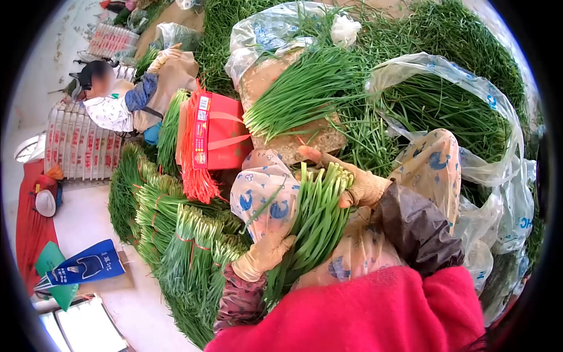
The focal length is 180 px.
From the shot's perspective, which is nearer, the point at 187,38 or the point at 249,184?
the point at 249,184

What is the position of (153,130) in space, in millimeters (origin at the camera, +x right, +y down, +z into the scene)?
(-814, -314, 956)

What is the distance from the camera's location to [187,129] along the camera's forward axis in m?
0.60

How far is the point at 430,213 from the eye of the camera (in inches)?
8.84

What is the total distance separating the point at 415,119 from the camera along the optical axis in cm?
52.0

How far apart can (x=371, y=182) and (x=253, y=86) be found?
1.900 ft

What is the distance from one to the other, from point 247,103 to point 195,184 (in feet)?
1.19

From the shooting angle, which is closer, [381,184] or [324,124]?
[381,184]

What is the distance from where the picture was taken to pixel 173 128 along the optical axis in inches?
31.17

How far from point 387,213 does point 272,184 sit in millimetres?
304

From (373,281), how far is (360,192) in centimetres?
14.1

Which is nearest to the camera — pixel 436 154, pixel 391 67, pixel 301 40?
pixel 436 154

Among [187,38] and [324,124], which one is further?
[187,38]

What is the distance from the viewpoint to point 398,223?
0.806 ft

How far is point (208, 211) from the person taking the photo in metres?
0.69

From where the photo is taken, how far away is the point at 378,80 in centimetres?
48.0

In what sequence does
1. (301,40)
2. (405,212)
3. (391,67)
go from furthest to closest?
(301,40) > (391,67) > (405,212)

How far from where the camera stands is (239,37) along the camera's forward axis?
61.5cm

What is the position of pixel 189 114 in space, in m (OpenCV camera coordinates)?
(-0.331, -0.240, 0.595)

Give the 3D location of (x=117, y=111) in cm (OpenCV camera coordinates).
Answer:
(-85.4, -35.4, 62.5)

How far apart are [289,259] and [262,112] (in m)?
0.44

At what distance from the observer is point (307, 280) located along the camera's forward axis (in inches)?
11.74

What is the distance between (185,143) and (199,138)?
87mm
